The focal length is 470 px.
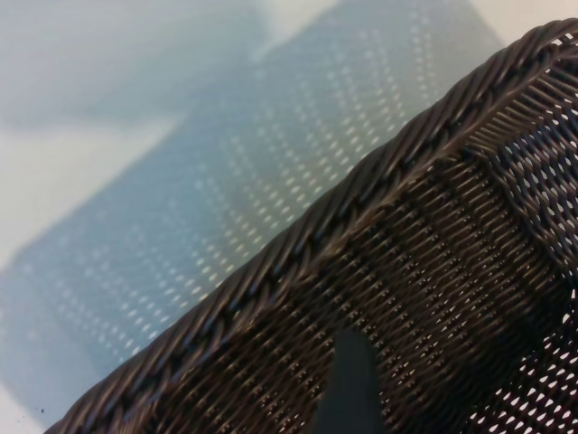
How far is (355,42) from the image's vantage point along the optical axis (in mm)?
291

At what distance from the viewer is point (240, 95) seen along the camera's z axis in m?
0.27

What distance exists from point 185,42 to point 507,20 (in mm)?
214

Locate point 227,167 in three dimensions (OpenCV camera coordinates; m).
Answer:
(-0.039, -0.022, 0.272)

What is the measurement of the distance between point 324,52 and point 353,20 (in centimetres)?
2.9

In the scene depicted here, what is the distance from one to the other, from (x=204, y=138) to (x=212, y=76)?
0.119 feet

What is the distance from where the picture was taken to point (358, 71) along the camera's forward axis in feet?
0.96

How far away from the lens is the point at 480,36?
31.2 cm

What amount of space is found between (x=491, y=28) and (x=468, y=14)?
1.9cm

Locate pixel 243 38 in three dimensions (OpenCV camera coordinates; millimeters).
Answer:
(-30, -98, 274)

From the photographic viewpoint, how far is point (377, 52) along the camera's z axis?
295 mm

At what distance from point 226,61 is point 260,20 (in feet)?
0.11

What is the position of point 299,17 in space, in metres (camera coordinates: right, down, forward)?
(0.003, -0.113, 0.283)

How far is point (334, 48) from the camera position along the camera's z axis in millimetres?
288

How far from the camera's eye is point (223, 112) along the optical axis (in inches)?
10.67

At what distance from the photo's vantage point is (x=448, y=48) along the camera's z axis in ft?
1.00

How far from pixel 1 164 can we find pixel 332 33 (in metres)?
0.20

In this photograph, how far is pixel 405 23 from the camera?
0.983ft
